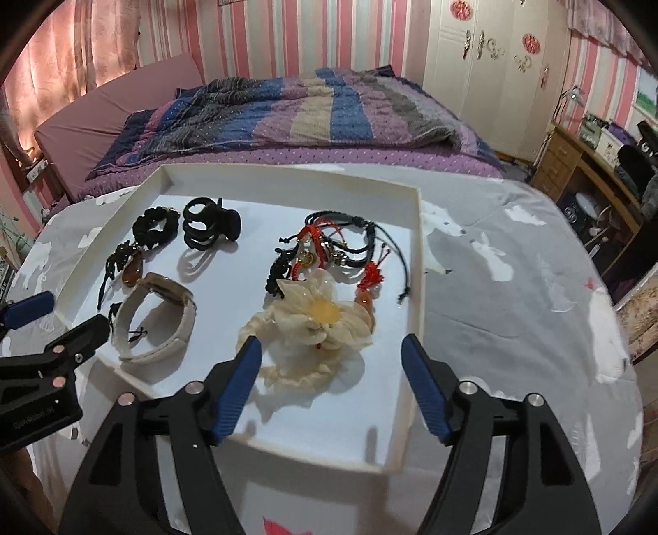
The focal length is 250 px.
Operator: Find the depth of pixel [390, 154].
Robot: Somewhere near 85.7 cm.
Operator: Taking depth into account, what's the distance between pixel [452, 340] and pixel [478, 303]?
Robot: Estimated: 4.5 cm.
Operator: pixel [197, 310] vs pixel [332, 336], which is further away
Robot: Pixel [197, 310] is farther.
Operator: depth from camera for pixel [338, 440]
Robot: Looks like 13.1 cm.
